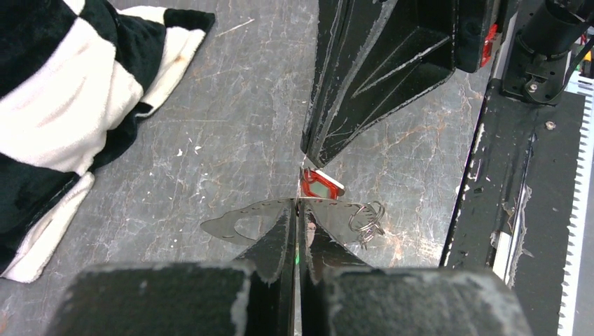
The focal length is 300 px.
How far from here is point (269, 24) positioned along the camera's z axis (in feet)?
1.595

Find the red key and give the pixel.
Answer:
(318, 186)

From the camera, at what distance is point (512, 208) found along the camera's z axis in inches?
13.51

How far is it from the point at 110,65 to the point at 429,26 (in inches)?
14.54

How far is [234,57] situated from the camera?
0.465 meters

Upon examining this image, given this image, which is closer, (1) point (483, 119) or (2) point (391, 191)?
(2) point (391, 191)

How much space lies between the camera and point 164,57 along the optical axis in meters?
0.460

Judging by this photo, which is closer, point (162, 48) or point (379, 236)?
point (379, 236)

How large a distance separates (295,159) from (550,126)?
0.320 metres

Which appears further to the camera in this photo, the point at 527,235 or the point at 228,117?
the point at 228,117

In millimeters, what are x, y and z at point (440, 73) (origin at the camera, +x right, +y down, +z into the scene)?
(66, -46, 145)

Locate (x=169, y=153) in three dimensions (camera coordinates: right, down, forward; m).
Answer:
(-0.179, -0.021, 0.410)

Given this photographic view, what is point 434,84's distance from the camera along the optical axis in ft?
0.476

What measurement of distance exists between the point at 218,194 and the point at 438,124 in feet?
0.979

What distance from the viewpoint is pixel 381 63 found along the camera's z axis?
0.428 ft

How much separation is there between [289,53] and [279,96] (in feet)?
0.259

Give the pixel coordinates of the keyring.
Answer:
[376, 226]

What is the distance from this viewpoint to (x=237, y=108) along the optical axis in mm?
428

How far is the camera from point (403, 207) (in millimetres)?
356
